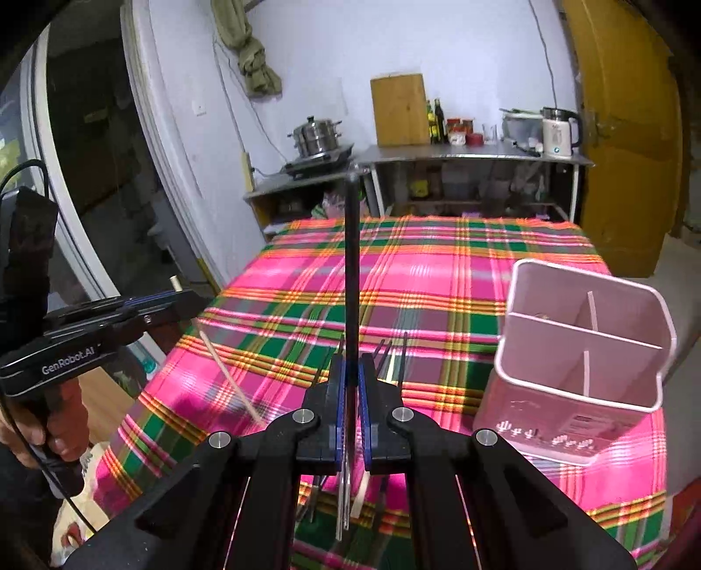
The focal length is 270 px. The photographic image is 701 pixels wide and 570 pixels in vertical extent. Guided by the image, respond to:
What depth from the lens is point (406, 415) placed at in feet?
0.260

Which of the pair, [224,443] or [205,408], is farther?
[205,408]

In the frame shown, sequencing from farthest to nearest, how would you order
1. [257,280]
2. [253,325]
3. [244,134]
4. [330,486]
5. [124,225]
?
[124,225] → [244,134] → [257,280] → [253,325] → [330,486]

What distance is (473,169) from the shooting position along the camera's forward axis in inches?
50.88

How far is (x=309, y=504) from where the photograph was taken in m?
0.193

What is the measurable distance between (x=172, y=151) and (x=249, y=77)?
758mm

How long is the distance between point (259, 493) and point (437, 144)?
1.578 metres

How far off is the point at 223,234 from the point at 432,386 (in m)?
1.371

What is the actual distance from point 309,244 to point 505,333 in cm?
50.7

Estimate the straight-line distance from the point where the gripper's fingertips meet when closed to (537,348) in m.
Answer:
0.142

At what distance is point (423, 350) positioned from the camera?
1.004 ft

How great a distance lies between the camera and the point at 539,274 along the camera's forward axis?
0.176 metres

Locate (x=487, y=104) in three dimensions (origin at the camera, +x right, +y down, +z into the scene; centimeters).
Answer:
(78.4, -106.6, 108.5)

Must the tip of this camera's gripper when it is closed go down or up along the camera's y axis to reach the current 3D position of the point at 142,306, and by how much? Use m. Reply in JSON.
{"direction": "up", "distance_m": 0.030}

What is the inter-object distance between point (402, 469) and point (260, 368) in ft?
1.023

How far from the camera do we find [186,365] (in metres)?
0.377

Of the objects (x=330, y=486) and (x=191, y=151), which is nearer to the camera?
(x=330, y=486)

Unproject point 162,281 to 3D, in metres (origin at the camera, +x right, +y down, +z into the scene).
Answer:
(-1.938, -0.137, 2.337)

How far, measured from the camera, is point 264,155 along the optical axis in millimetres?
1483

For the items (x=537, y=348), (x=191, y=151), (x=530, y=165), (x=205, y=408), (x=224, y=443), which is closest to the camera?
(x=224, y=443)

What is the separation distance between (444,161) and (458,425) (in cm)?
145.2

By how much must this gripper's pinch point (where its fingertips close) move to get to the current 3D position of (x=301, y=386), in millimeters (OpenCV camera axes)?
(-58, 74, 181)

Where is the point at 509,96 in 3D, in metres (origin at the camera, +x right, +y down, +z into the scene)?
(0.907, -1.110, 1.001)

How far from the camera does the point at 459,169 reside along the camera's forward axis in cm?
130.8

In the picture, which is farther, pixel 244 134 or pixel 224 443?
pixel 244 134

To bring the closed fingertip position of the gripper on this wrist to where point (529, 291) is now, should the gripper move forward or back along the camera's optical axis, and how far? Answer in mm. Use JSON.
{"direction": "forward", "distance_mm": 58}

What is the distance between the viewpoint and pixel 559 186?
1.086 m
